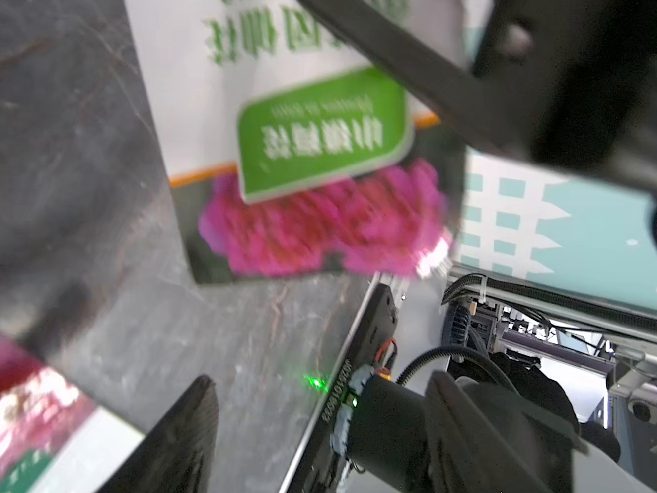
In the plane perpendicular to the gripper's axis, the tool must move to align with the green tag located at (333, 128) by 0.5 cm to the right and 6.2 cm up.
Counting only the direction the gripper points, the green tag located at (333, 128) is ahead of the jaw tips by 4.3 cm.
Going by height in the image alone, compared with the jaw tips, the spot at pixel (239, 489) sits lower.
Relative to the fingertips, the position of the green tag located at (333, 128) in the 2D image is higher.
